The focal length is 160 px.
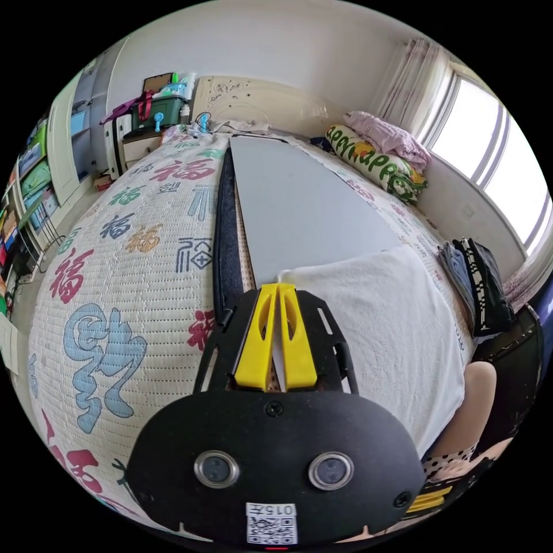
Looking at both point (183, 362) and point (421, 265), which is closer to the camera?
point (183, 362)

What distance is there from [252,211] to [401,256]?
0.319 metres

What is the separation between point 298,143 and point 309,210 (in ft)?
4.831

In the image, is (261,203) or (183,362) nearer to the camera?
(183,362)

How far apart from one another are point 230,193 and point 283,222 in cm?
17.1

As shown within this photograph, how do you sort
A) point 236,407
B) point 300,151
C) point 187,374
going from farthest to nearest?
point 300,151 → point 187,374 → point 236,407

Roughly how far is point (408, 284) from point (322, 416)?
0.880ft

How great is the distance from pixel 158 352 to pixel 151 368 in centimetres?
2.4

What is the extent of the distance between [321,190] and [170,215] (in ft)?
1.570

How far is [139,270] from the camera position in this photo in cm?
20.9

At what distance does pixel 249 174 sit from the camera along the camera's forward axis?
459mm

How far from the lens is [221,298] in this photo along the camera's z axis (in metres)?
0.213

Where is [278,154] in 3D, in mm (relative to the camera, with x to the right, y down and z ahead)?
(4, -704, 725)

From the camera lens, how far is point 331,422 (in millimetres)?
40

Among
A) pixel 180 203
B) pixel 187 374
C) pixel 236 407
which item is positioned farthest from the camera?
pixel 180 203

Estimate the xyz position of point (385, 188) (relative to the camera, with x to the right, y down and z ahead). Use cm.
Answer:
(91.0, -78.9, 104.5)

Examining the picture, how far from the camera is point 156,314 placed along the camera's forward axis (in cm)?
18.5

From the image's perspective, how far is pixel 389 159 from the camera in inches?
34.75

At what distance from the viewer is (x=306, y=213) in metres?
0.379

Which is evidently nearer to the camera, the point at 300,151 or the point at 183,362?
the point at 183,362

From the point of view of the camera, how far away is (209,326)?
20.0 cm

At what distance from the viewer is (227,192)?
371mm

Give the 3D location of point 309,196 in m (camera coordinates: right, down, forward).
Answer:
(0.095, -0.262, 0.447)
